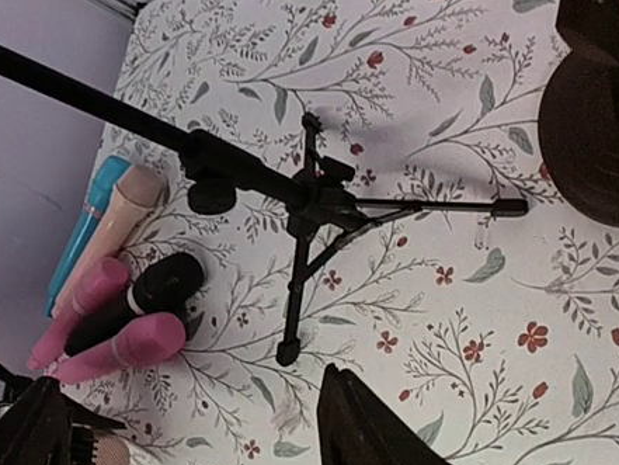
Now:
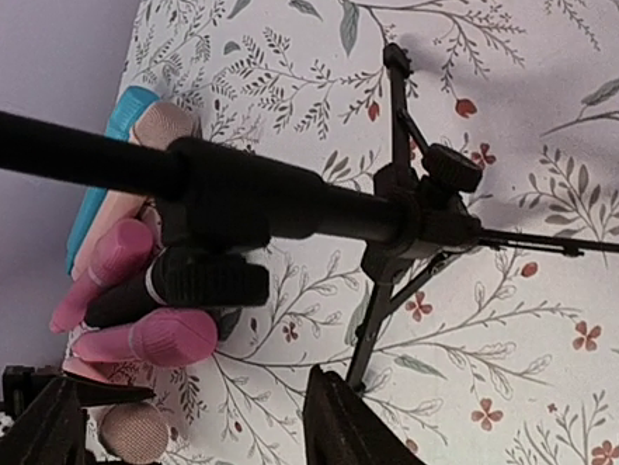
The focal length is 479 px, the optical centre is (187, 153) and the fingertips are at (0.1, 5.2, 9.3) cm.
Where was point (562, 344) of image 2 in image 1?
[429, 284]
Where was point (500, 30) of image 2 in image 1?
[378, 98]
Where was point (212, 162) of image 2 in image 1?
[209, 141]
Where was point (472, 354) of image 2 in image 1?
[371, 304]
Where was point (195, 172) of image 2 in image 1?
[202, 145]
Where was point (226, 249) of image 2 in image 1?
[215, 182]
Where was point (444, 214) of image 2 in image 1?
[332, 189]
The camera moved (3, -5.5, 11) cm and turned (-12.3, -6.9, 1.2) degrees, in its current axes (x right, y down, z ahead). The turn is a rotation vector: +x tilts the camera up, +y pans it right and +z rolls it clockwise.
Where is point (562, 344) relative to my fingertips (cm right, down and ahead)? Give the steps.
Match in image 1: (429, 284)
Lens distortion: too large to triangulate
Estimated depth: about 13.8 cm
Right of the camera: about 14.8 cm
Down from the camera: about 7.5 cm
From the fingertips = (right, down, depth) - fingertips = (14.8, 7.5, 13.8) - (0.1, 5.2, 9.3) = (14.7, 2.3, 4.5) cm
Is that point where the fingertips would close? no
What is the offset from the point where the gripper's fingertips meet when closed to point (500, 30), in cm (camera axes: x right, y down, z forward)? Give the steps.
Match in image 1: (378, 98)
Lens distortion: too large to triangulate
Estimated depth: about 19.0 cm
Right of the camera: about 15.0 cm
Down from the camera: about -5.9 cm
From the fingertips = (right, down, depth) - fingertips = (15.0, -5.9, 19.0) - (0.1, 5.2, 9.3) = (14.9, -11.1, 9.7) cm
Is that point where the fingertips would close? no
